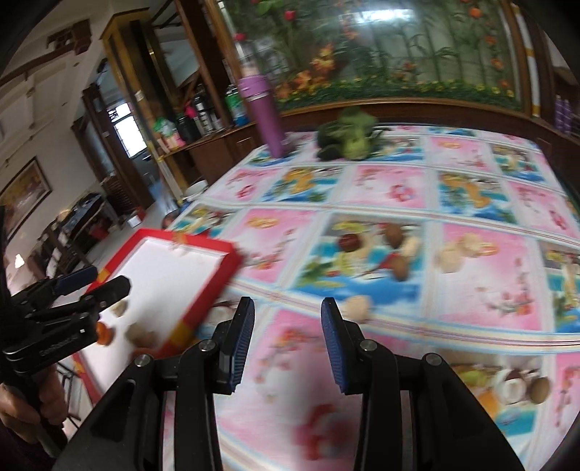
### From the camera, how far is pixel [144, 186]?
305.7 centimetres

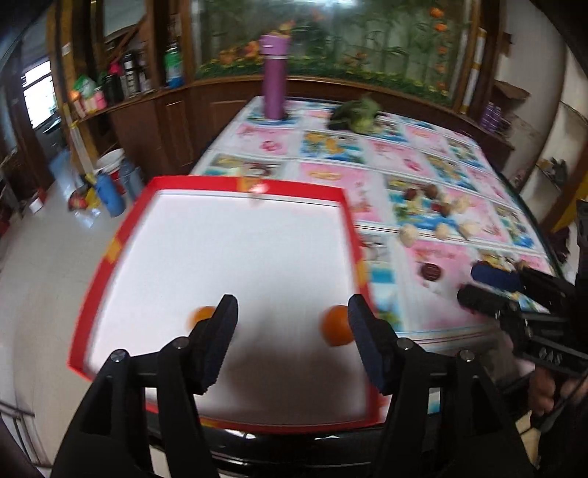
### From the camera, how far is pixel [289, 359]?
16.7 centimetres

